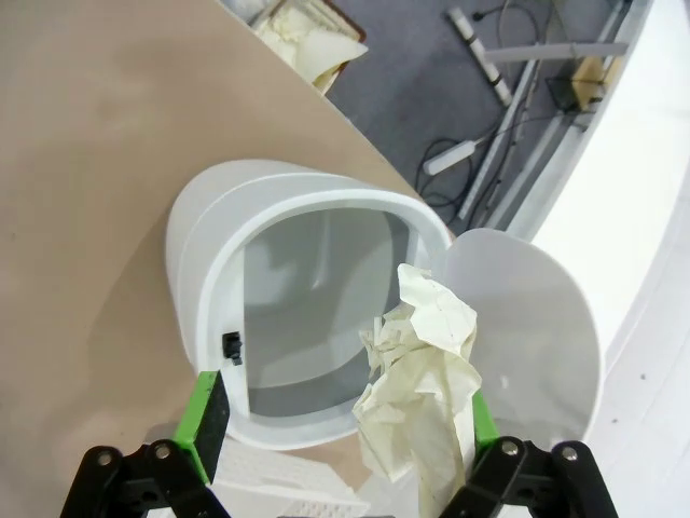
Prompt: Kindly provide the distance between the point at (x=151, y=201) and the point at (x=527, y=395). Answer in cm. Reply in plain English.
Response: The distance separating the point at (x=151, y=201) and the point at (x=527, y=395) is roughly 24 cm.

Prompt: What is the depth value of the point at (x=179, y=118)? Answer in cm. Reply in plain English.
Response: From the look of it, the point at (x=179, y=118) is 23 cm from the camera.

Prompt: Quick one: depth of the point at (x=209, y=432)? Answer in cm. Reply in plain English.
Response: From the viewpoint of this photo, the point at (x=209, y=432) is 10 cm away.

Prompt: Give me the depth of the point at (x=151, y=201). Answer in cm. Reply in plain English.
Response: The photo places the point at (x=151, y=201) at a depth of 24 cm.

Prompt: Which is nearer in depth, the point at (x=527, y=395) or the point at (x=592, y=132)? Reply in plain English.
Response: Weighing the point at (x=527, y=395) against the point at (x=592, y=132) for camera distance, the nearer is the point at (x=527, y=395).

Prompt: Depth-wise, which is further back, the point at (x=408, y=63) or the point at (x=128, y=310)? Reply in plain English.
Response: Of the point at (x=408, y=63) and the point at (x=128, y=310), the one sitting further away is the point at (x=408, y=63).

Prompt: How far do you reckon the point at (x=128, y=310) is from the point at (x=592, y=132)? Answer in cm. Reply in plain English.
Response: The estimated distance from the point at (x=592, y=132) to the point at (x=128, y=310) is 63 cm.

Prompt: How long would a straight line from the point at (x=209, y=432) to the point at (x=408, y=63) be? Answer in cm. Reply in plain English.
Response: Measured in 3D, the distance from the point at (x=209, y=432) to the point at (x=408, y=63) is 146 cm.

